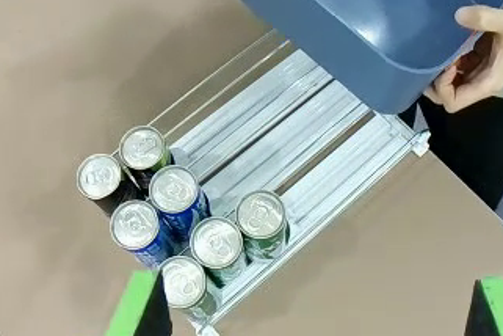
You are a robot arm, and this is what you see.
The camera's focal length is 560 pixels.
Judging by the image, how wide do you think the blue-and-white can at (179, 198) is?
Roughly 46 mm.
Q: distance between the black-and-silver can at (218, 242) and the blue-and-white can at (179, 198)?
Roughly 61 mm.
From end to end, how long is the blue-and-white can at (179, 198)?
Roughly 67 mm.
